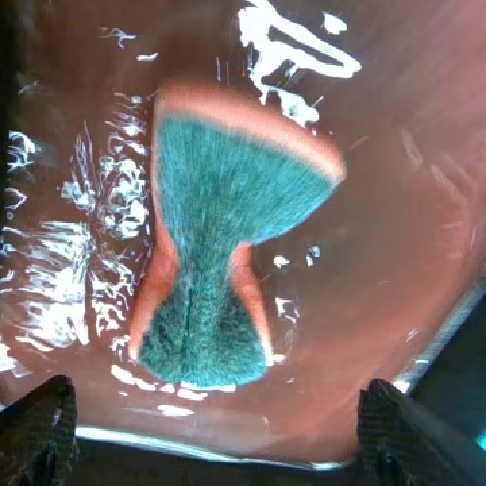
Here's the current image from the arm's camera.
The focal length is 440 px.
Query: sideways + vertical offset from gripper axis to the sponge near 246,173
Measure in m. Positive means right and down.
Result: (0.007, -0.041)
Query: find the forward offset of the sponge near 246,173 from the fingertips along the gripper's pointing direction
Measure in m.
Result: 0.031
